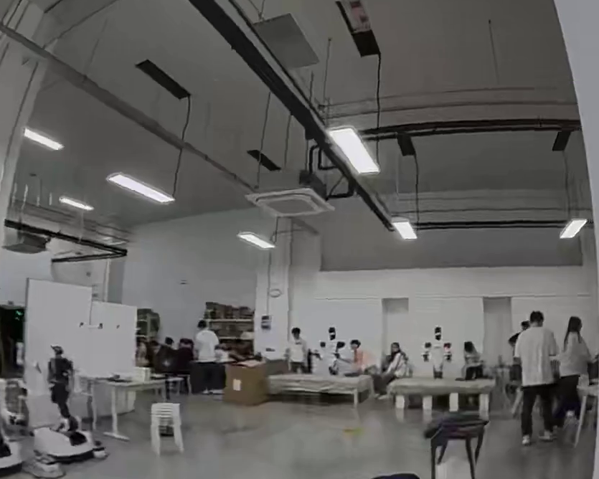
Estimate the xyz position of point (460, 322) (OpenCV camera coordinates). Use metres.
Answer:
(3.304, 1.674, 7.806)

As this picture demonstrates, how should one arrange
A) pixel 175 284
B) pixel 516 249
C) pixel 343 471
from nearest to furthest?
pixel 343 471 < pixel 516 249 < pixel 175 284

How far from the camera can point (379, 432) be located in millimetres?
5247

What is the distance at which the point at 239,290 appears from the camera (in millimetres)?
9822

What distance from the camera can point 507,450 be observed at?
12.522 feet

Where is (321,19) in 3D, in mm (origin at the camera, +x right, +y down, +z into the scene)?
(157, -2997, 5145)

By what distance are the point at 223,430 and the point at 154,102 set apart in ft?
18.747

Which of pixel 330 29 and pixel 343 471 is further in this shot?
pixel 330 29

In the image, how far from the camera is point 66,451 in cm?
342.4

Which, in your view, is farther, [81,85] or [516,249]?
[516,249]

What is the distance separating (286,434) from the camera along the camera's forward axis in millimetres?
5230

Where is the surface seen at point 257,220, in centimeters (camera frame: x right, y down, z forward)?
(-103.0, -47.7, 1012.9)

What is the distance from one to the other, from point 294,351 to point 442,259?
387.5 centimetres

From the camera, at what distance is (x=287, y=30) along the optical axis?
5.345m

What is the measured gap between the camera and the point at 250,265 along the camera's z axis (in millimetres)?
9884

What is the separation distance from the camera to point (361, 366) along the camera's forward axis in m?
8.379

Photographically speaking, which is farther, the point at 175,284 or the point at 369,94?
the point at 175,284

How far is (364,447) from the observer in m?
4.465

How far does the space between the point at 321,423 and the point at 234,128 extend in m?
5.724

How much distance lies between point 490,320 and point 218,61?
699.9 cm

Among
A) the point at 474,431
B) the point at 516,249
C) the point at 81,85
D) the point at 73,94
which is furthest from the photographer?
the point at 516,249

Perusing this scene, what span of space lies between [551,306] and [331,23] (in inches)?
263.83

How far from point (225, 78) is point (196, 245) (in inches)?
204.86
